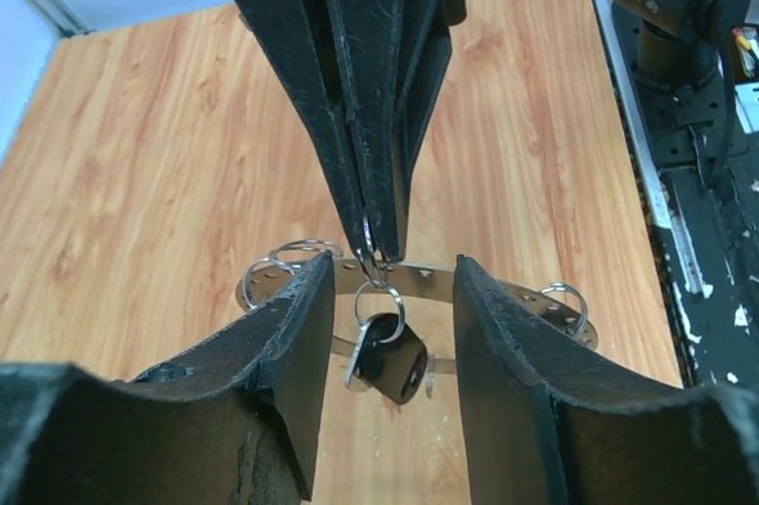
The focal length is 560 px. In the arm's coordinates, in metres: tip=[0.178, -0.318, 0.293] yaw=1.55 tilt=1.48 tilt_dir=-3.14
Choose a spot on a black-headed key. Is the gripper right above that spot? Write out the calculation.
Black-headed key: pixel (386, 366)
Spot straight below the gripper: (512, 446)
Error right in the image ≈ -0.010 m
Error up in the image ≈ -0.018 m, ignoring height (the point only appears above the landing spot because of the viewpoint)
Image right, in the arm's axes = (cos(yaw), sin(yaw)) = (cos(1.55), sin(1.55)) = (0.021, 1.000)
Image up, in the arm's axes = (-sin(yaw), cos(yaw)) = (-1.000, 0.021)
Move = error right * image right + error up * image up = -0.010 * (0.021, 1.000) + (-0.018) * (-1.000, 0.021) = (0.018, -0.010) m
Target = tip + move = (0.178, -0.318) + (0.018, -0.010) = (0.196, -0.328) m
Distance to move = sqrt(0.018^2 + (-0.010)^2) = 0.021 m
Lined up (within 0.02 m)? 0.021 >= 0.02, so no
